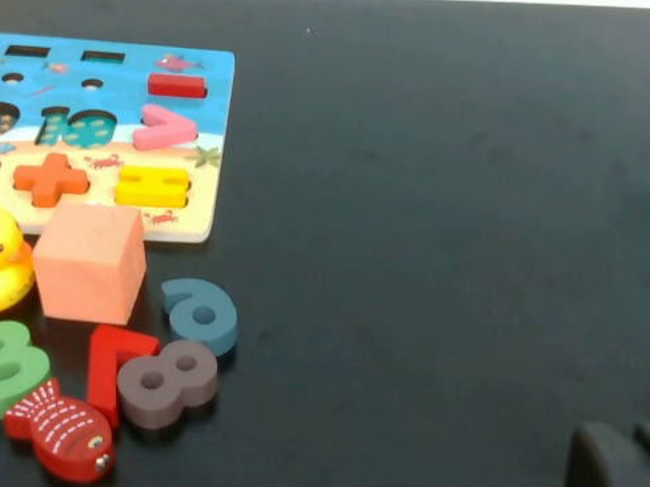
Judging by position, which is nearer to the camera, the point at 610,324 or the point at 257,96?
the point at 610,324

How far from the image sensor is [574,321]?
313 millimetres

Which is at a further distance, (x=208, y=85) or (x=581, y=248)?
(x=208, y=85)

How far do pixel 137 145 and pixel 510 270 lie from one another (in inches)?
6.79

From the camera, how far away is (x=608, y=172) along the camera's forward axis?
39.4cm

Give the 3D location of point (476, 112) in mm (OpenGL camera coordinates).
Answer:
(79, 68, -425)

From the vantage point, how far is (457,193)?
368 mm

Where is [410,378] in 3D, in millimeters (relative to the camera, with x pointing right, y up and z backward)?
(30, -48, -284)

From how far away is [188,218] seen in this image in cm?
33.1

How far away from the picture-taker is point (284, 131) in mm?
394

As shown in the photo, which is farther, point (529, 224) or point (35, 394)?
point (529, 224)

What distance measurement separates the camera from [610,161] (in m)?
0.401

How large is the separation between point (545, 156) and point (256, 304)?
0.580ft

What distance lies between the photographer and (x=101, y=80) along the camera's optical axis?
408 millimetres

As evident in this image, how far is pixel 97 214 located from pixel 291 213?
0.088 metres

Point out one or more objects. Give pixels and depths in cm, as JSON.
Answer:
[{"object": "bare black table", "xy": [441, 197], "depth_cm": 36.5}]

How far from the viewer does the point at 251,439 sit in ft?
0.845

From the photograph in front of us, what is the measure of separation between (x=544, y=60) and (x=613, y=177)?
0.115 m
